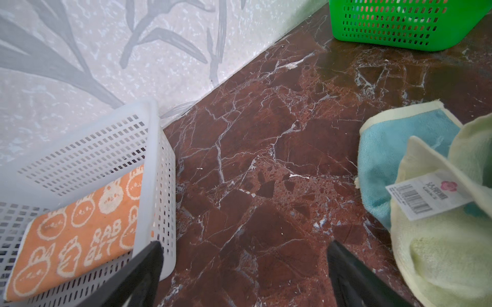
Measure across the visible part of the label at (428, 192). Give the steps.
Real size ≈ 3.3 cm
Edge pixels: (423, 175), (435, 214)
Size in pixels = √((435 - 423)² + (214 - 175)²) = 41 px
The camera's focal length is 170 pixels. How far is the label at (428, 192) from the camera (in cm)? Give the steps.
Distance = focal length × real size / size in pixels = 170 × 3.3 / 41 = 13.7 cm
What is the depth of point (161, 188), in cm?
23.2
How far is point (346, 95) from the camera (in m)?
0.294
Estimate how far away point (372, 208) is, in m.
0.184
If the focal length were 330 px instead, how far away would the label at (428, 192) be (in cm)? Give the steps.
Distance = focal length × real size / size in pixels = 330 × 3.3 / 41 = 26.6 cm
